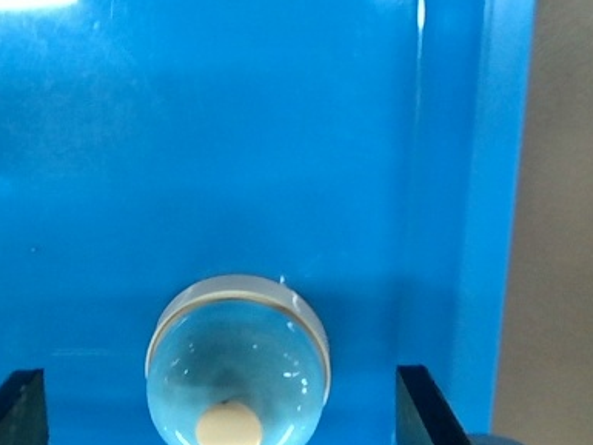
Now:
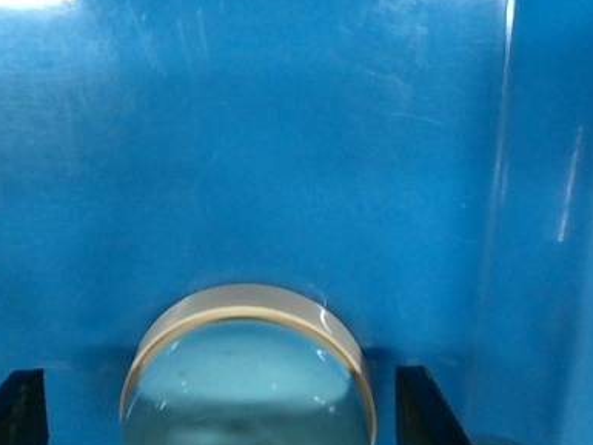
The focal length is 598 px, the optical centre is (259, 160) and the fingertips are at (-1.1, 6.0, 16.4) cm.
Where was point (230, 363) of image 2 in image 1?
[224, 331]
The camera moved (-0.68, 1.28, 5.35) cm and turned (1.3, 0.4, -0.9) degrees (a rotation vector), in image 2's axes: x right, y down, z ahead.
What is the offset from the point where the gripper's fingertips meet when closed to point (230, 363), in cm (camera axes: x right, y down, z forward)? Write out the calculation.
In image 1: (224, 331)
Lens distortion: small
With the camera's turn undone = (224, 331) rotated by (-1.3, -0.4, 0.9) degrees = (217, 345)
Disparity in y = 345 - 363 = -18 px
Pixels from centre = 345 - 160 = 185 px
Depth = (focal length * move down - pixels from centre * move ahead) / disparity = (598 * 1.28 - 185 * 5.35) / (-18) = (765.44 - 989.75) / (-18) = -224.31 / (-18) = 12.5 cm
Right of the camera = (x - centre x) * depth / focal length = (230 - 259) * 12.5 / 598 = -0.6 cm
Down from the camera = (y - centre y) * depth / focal length = (363 - 160) * 12.5 / 598 = 4.2 cm
Offset = (right, down, depth) - fingertips = (-0.6, 4.2, 12.5) - (-1.1, 6.0, 16.4) = (0.5, -1.8, -3.9) cm
Between the fingers? no
